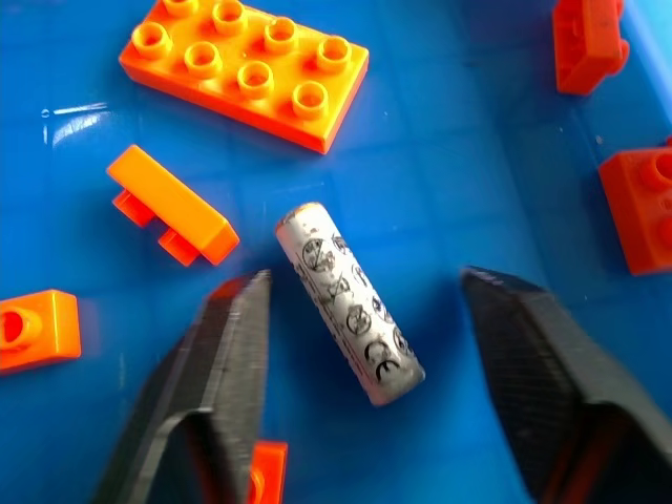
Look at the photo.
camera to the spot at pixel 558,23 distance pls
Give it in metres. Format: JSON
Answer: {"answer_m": 0.117}
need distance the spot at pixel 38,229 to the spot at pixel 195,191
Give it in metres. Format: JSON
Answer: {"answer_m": 0.040}
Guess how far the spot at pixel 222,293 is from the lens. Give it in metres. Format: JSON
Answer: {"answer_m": 0.089}
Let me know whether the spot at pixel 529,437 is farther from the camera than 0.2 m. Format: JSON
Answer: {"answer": false}
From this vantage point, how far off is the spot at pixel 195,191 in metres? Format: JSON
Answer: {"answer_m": 0.107}
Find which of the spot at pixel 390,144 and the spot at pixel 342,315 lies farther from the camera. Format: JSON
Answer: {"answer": "spot at pixel 390,144"}
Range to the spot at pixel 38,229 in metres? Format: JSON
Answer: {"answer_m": 0.103}
